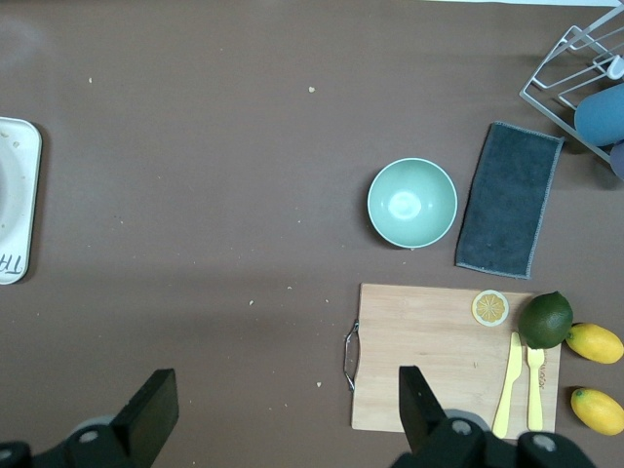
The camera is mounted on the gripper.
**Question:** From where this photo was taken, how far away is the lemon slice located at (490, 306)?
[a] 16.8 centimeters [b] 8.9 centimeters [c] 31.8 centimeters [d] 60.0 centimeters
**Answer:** d

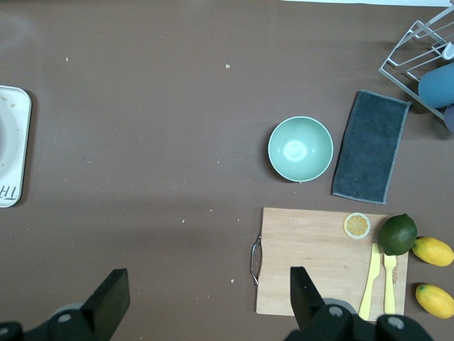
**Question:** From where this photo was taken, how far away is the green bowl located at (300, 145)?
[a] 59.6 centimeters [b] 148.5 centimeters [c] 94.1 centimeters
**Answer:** a

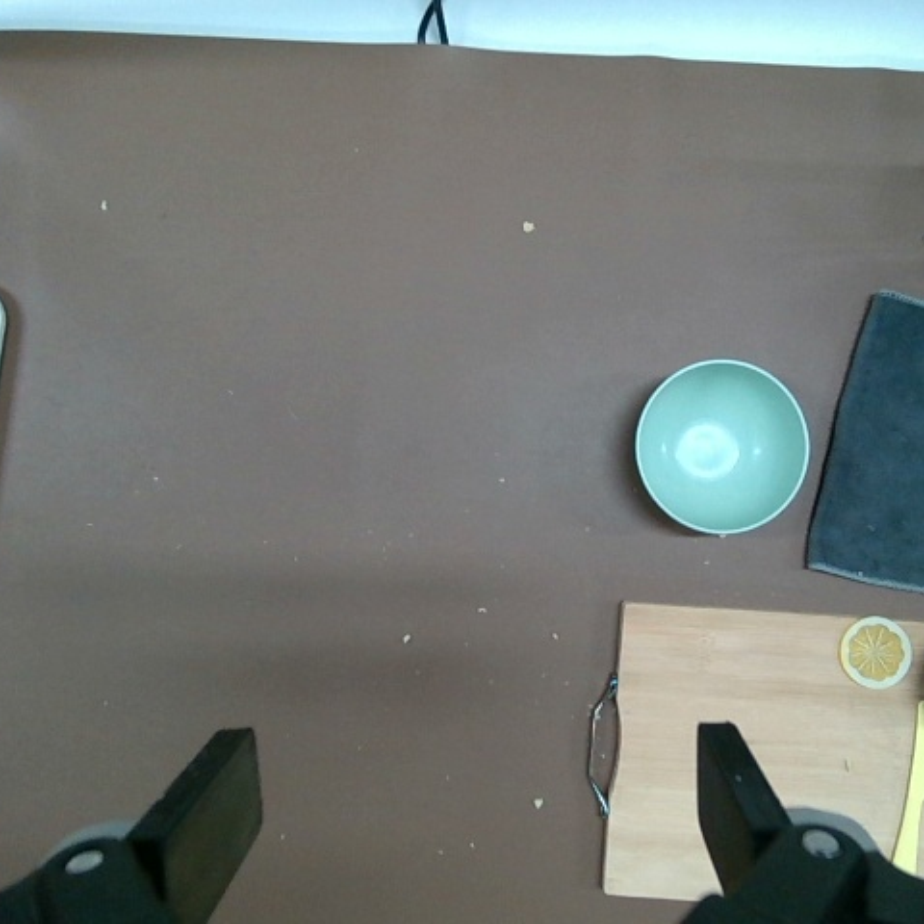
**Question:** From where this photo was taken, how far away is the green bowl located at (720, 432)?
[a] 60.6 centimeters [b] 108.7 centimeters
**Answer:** a

